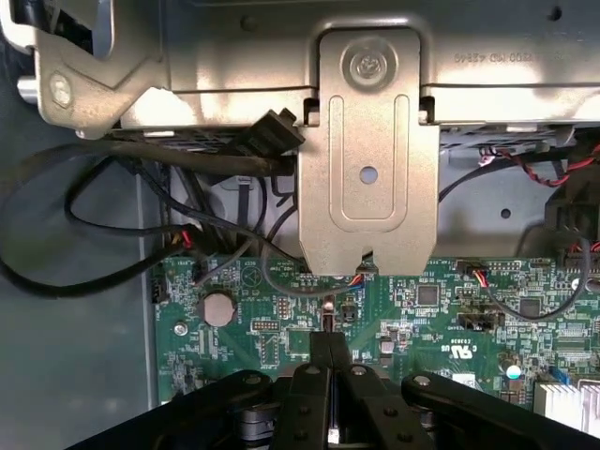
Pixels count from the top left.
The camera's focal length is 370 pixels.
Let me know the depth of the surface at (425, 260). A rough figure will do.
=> 5 in.
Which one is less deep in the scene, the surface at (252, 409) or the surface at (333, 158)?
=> The surface at (252, 409).
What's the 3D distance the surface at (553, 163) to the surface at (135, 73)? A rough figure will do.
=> 8 in.
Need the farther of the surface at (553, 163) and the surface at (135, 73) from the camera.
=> The surface at (553, 163).
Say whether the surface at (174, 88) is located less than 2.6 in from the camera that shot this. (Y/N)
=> N.
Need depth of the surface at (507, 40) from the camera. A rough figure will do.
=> 5 in.
